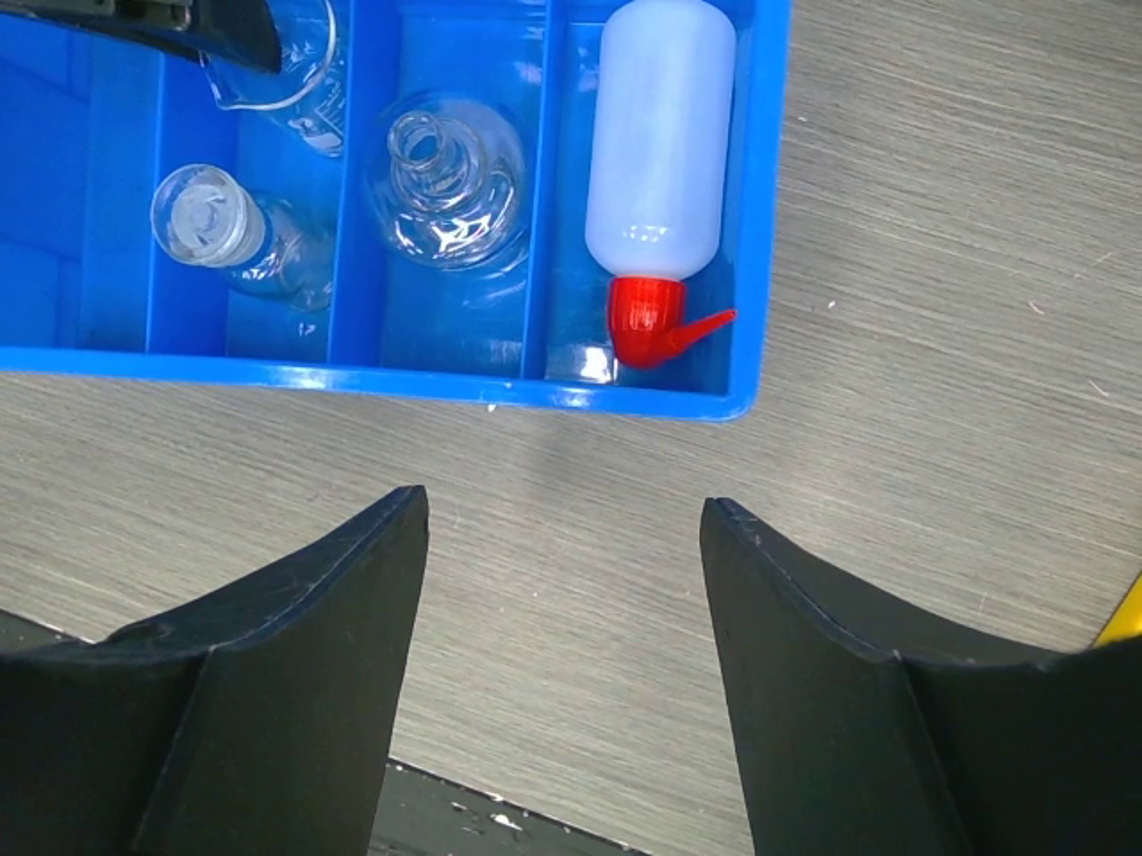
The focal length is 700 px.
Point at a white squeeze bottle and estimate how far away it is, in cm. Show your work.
Location: (661, 143)
Edge pixels: (589, 184), (723, 184)
Apparent size = 723 − 589 = 134 px
Real size ≈ 5.6 cm
Distance from the camera = focal length × real size / apparent size = 700 × 5.6 / 134 = 29.3 cm
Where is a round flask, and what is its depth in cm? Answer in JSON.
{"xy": [445, 170], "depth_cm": 27.9}
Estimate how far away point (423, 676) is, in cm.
35.8
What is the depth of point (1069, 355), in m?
0.330
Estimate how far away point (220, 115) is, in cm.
33.8
